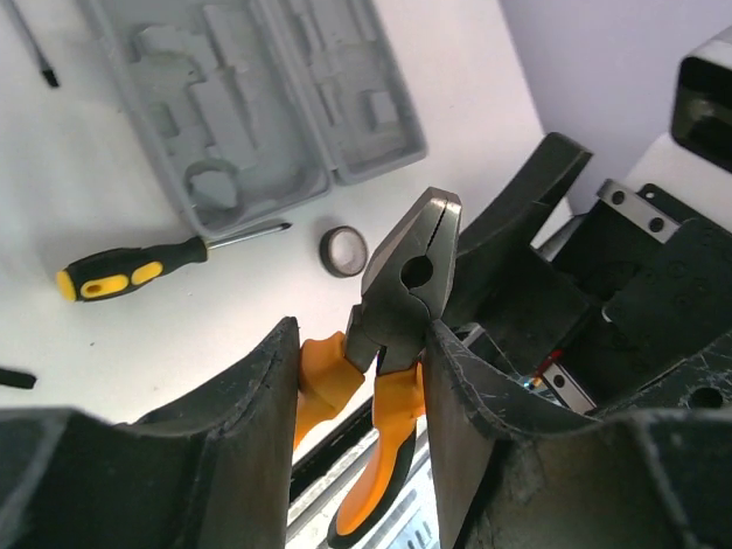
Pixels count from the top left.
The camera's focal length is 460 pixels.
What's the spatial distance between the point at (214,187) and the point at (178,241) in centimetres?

4.2 centimetres

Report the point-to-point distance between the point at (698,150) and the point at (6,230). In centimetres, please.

32.6 centimetres

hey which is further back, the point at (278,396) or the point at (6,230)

the point at (6,230)

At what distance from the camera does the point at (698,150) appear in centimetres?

17.7 centimetres

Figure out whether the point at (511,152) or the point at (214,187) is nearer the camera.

the point at (214,187)

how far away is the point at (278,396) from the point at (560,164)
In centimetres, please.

15.7 centimetres

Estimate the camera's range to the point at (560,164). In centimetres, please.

18.8 centimetres

